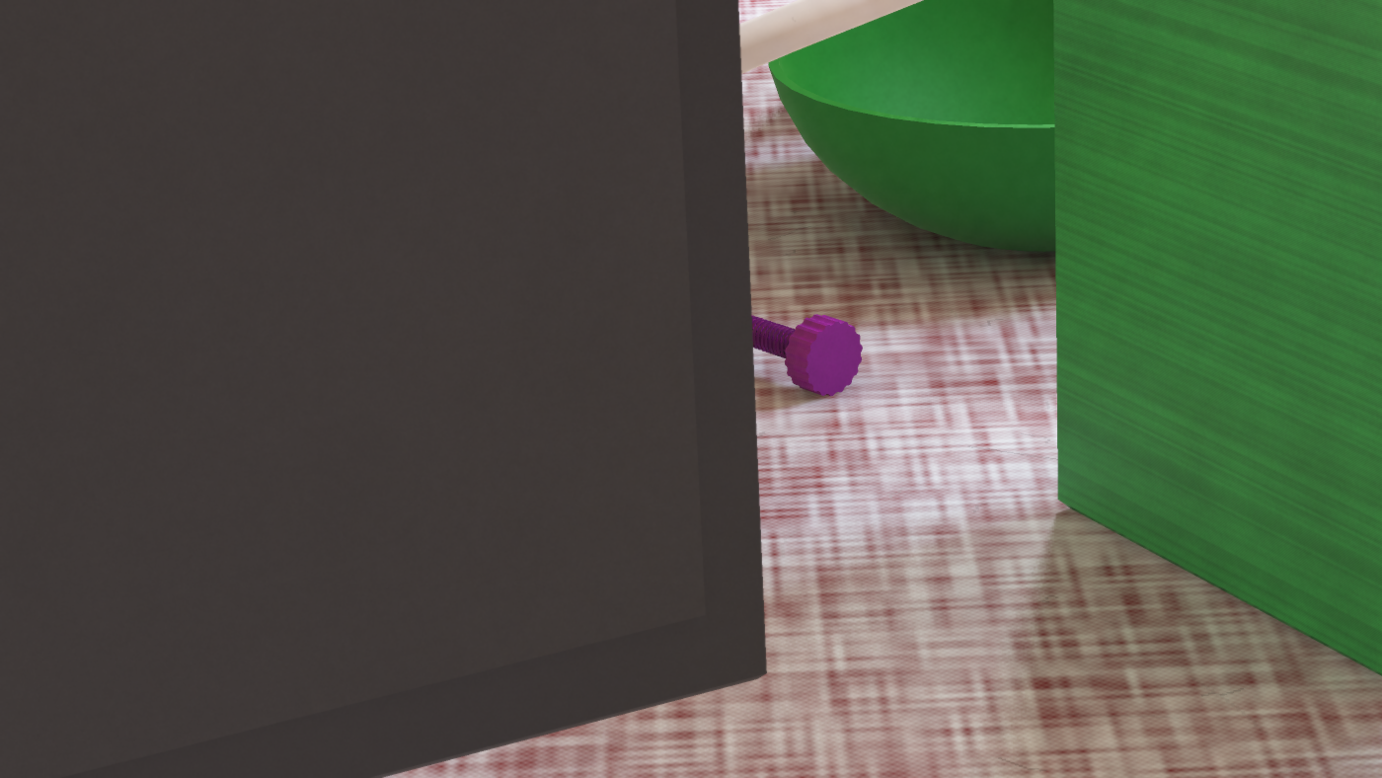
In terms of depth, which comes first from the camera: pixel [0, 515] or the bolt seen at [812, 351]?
Pixel [0, 515]

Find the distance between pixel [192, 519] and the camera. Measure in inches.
~16.1 inches

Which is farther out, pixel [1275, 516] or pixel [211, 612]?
Pixel [1275, 516]

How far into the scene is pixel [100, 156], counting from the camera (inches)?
~15.4 inches

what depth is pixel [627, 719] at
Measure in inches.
~26.7 inches

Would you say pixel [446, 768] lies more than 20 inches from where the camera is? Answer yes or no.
Yes

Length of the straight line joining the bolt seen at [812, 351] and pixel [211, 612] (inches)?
~17.0 inches

